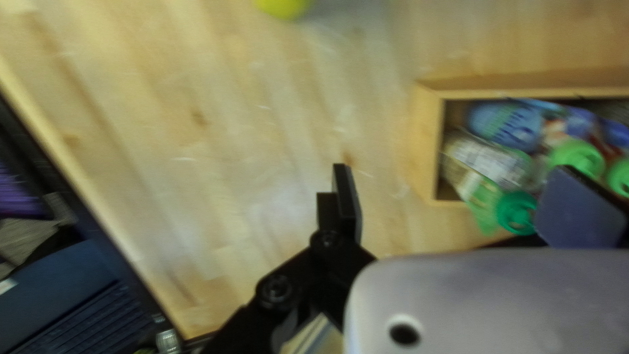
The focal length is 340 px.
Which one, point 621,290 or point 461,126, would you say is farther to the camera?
point 461,126

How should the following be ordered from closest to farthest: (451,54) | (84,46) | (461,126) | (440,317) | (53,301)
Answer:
1. (440,317)
2. (84,46)
3. (451,54)
4. (461,126)
5. (53,301)

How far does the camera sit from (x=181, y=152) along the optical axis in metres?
0.383

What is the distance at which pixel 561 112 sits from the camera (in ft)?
1.045

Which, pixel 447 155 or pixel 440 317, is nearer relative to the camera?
pixel 440 317

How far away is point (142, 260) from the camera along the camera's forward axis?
1.439 ft

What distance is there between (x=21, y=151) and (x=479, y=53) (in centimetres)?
49.6

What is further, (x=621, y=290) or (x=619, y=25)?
(x=619, y=25)

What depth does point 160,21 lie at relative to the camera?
1.068 feet

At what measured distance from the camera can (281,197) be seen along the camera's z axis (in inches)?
16.60

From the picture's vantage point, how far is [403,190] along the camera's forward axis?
0.437 metres

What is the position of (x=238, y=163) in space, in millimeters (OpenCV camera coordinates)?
(-79, -10, 396)

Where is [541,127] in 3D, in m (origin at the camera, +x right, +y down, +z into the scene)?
(0.224, -0.042, 0.329)

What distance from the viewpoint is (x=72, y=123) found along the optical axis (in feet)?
1.168

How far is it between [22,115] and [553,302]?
446 millimetres

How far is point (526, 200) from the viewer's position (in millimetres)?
311

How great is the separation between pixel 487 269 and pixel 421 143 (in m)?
0.312

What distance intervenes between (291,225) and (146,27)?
270 mm

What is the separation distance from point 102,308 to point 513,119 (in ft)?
2.585

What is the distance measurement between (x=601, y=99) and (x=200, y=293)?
52.2cm

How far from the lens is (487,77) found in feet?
1.234

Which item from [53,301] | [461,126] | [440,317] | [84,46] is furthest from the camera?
[53,301]

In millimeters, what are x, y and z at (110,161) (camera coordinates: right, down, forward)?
(-217, -11, 378)
